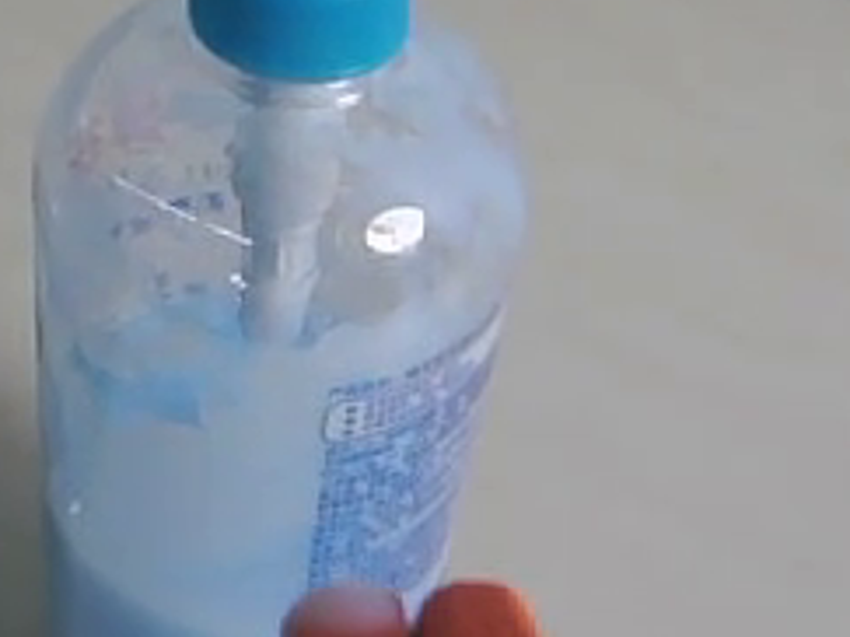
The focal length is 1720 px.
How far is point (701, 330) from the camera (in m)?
0.512
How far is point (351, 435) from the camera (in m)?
0.286
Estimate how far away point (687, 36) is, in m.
0.621
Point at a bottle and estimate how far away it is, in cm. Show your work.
Pixel: (274, 176)
Edges: (36, 192), (522, 192)
Size in the image = 522 − 36 = 486 px
True size ≈ 8.1 cm
Depth = focal length × true size / size in the image = 1720 × 8.1 / 486 = 28.7 cm
